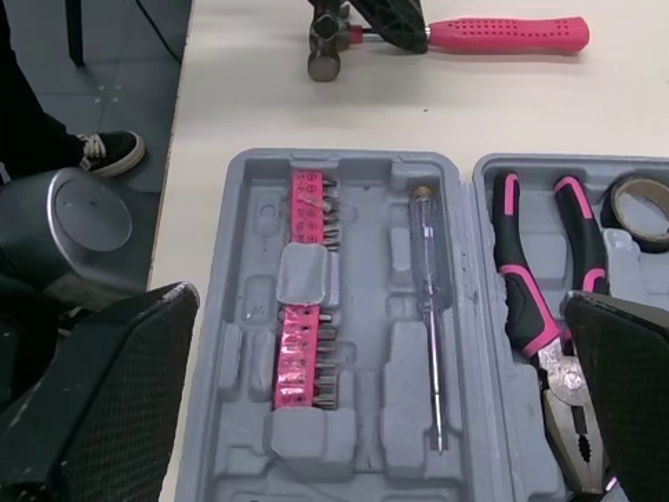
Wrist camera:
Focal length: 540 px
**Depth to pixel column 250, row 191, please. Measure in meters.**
Estimated at 0.280 m.

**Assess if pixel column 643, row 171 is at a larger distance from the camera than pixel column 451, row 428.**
Yep

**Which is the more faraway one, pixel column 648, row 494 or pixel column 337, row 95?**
That's pixel column 337, row 95.

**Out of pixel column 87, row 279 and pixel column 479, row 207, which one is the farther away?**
Pixel column 87, row 279, I'd say.

